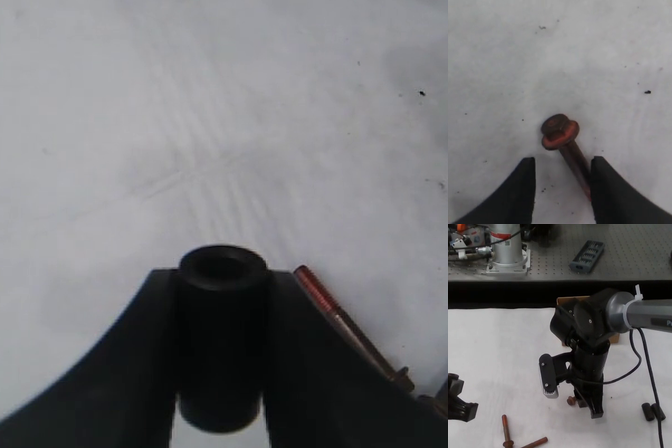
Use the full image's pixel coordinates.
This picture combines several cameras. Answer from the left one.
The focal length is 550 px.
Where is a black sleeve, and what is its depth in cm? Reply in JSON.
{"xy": [221, 354], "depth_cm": 10.6}
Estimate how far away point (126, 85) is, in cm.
34.1
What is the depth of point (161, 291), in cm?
10.3
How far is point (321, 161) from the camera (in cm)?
31.5
